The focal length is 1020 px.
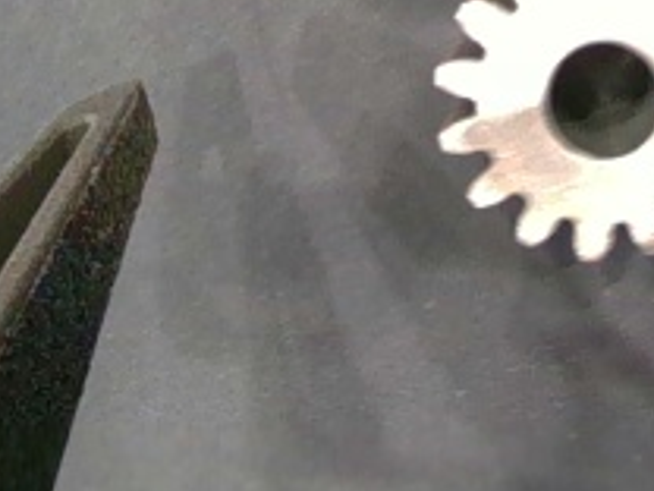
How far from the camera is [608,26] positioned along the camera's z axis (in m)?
0.12

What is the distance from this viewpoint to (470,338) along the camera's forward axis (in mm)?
164

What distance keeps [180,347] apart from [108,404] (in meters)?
0.02

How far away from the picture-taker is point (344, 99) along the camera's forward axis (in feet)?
0.51

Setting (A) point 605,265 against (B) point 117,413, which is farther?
(B) point 117,413

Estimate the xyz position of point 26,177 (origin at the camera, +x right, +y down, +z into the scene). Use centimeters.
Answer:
(-3.0, -0.7, 10.7)

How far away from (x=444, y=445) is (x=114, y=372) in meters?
0.06

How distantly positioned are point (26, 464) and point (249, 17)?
80 millimetres

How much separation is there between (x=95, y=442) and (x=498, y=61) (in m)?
0.10

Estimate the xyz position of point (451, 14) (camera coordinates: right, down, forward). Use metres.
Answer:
(0.018, -0.034, 0.146)

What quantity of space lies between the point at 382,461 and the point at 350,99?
6.2cm

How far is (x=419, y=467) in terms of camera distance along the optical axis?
0.570ft

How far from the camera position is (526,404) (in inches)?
6.53

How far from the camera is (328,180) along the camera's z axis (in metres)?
0.16

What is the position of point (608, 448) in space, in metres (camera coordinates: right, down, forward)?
(0.046, 0.033, 0.166)

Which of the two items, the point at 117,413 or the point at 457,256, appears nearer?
the point at 457,256

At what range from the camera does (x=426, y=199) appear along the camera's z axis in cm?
15.7

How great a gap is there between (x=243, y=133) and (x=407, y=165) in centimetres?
2.6

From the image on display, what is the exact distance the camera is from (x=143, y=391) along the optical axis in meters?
0.18

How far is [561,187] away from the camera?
127mm
